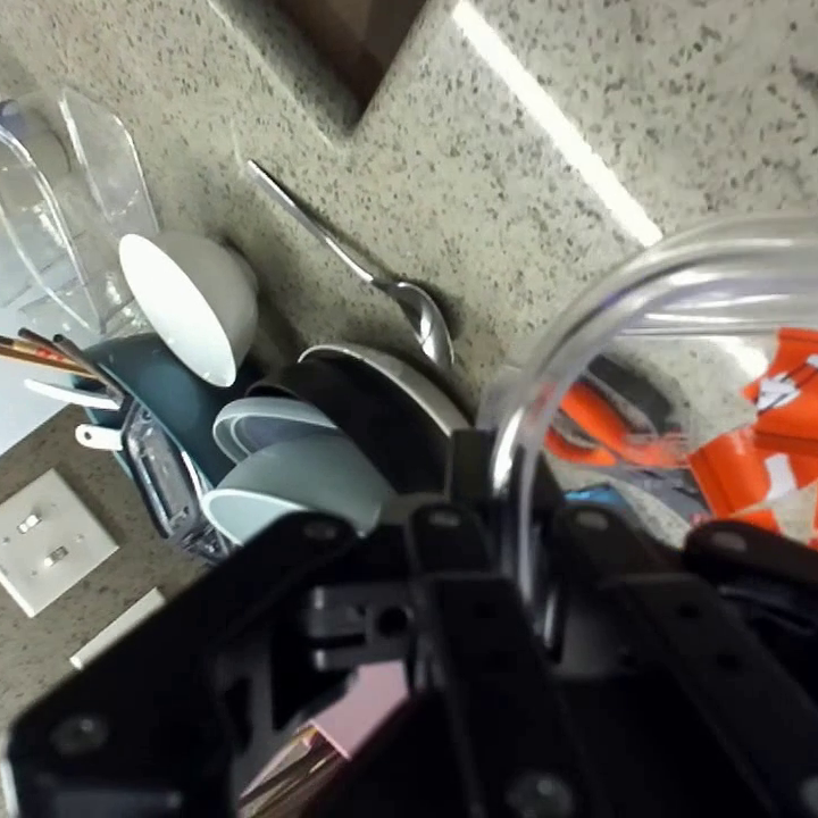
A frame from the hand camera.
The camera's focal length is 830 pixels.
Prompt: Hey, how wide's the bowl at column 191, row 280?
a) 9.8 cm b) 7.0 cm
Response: a

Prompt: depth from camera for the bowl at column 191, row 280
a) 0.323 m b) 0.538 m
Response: b

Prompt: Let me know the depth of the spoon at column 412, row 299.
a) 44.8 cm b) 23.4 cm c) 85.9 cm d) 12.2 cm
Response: a

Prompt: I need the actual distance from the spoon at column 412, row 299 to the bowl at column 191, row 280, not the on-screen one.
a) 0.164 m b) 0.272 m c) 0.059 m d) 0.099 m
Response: a

